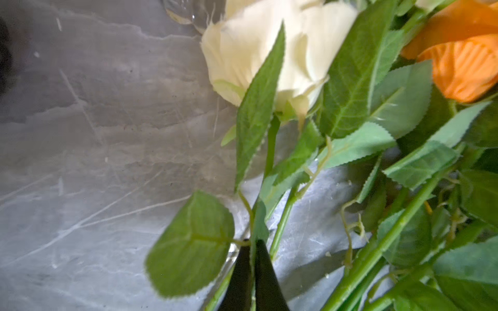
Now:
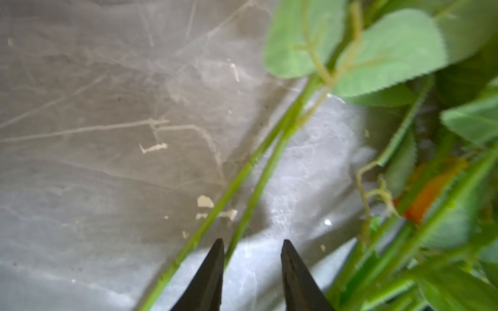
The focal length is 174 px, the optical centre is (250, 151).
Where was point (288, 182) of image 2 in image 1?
[292, 226]
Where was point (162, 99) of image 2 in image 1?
[199, 180]
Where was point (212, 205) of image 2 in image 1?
[237, 250]
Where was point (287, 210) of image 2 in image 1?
[294, 248]
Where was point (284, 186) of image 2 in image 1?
[290, 230]
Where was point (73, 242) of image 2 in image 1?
[142, 287]
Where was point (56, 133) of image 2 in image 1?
[132, 212]
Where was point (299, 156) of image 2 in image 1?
[299, 205]
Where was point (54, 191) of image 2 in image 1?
[130, 251]
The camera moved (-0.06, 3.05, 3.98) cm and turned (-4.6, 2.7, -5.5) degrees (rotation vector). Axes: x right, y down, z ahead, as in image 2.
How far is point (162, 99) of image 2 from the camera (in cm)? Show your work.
Match in image 1: (199, 180)
Lens distortion: small
Without the rotation = (199, 180) rotated by (4.6, -2.7, 5.5) degrees = (189, 161)
Disparity in y = 161 - 99 = 62 px
Pixels from centre = 161 - 151 = 10 px
Depth = (focal length * move down - pixels from centre * move ahead) / disparity = (174 * 3.05 - 10 * 3.98) / 62 = (530.7 - 39.8) / 62 = 490.9 / 62 = 7.9 cm
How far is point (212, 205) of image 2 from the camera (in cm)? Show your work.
Match in image 1: (237, 250)
Lens distortion: small, but non-square pixels can throw off triangulation
Depth: about 10.1 cm
